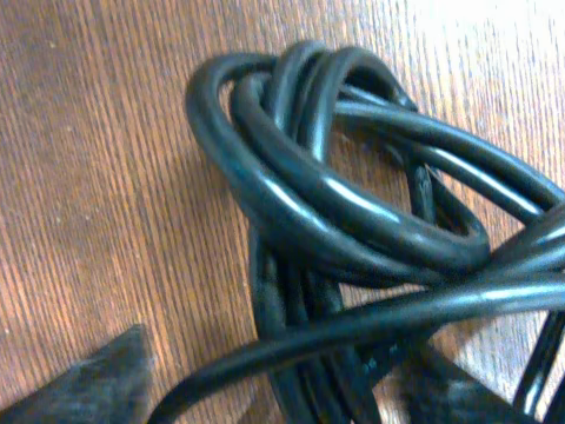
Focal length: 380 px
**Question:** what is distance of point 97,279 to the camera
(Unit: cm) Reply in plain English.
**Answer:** Point 97,279 has a depth from the camera of 12.4 centimeters.

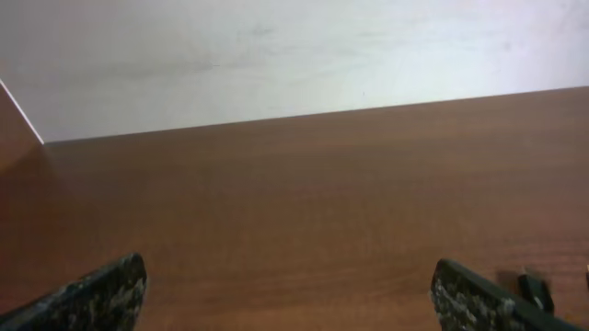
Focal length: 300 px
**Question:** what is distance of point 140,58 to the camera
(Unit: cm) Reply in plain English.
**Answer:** Point 140,58 has a depth from the camera of 56.0 centimeters.

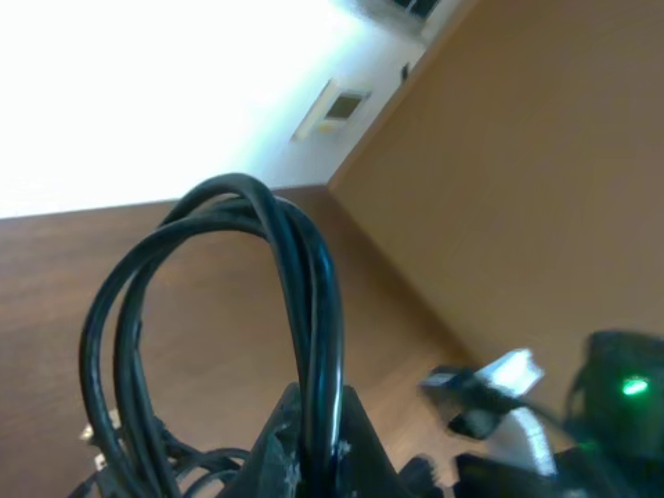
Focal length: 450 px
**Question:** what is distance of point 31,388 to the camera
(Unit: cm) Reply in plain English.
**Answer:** Point 31,388 has a depth from the camera of 42.4 centimeters.

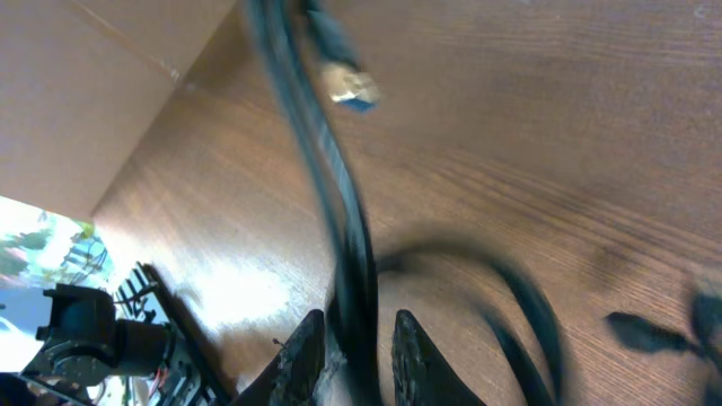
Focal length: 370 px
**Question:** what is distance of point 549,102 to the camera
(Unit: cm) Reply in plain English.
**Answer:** Point 549,102 has a depth from the camera of 35.2 centimeters.

